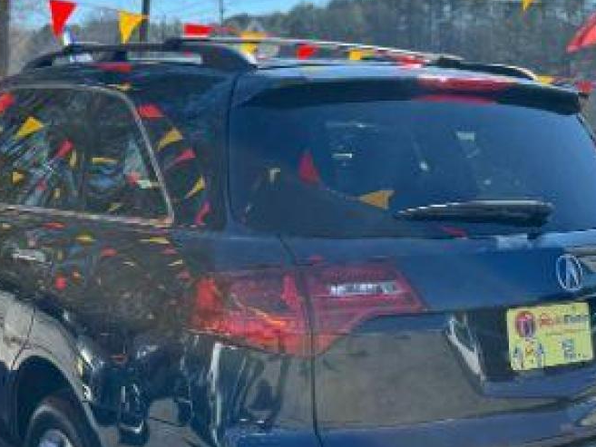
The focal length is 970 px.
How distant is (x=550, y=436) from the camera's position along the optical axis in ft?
8.18

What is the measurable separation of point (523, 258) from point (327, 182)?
55cm

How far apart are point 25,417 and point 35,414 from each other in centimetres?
27

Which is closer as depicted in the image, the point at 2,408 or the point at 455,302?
the point at 455,302

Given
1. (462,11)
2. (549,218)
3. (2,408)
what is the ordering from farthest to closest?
1. (462,11)
2. (2,408)
3. (549,218)

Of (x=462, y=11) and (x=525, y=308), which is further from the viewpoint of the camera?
(x=462, y=11)

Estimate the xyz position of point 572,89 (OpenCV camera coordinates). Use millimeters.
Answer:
(919, -446, 3309)

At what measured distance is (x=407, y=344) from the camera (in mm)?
2340

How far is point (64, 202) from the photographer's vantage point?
10.5ft

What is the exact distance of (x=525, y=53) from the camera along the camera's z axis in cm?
5783

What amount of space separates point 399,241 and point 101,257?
35.0 inches

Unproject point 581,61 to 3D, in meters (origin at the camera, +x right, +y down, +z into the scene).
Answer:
(17.03, -9.69, 59.48)

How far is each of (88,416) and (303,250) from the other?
0.82m

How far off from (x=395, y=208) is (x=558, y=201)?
619 millimetres

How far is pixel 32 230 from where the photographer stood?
3.28 m

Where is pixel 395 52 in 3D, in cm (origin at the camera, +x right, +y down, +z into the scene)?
(37, -65, 377)

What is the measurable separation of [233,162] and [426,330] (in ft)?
2.14

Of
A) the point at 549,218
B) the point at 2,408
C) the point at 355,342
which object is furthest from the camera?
the point at 2,408

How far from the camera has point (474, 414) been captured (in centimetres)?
241

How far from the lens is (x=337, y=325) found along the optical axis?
7.49ft

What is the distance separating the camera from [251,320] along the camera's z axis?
2268mm

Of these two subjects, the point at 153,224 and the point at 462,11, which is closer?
the point at 153,224

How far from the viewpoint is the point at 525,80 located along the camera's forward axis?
3.15m
